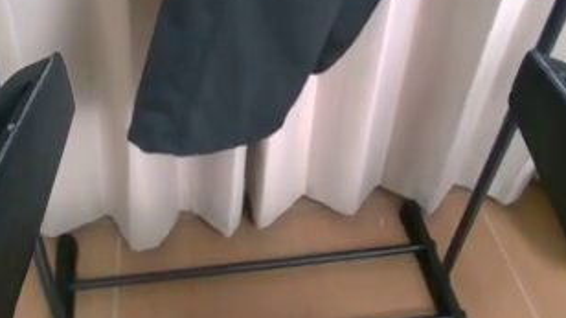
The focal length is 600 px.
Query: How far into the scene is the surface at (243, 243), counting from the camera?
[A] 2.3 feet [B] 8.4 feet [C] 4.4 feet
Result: C
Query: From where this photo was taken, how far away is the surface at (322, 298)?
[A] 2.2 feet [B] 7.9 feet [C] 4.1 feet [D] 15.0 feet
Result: C
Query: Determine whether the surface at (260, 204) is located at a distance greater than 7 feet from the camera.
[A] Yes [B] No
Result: B
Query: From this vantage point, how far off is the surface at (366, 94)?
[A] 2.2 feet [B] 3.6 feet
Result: B
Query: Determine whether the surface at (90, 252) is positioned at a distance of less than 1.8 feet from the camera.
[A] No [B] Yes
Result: A
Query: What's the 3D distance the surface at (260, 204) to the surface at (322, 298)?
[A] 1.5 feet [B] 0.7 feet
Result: B
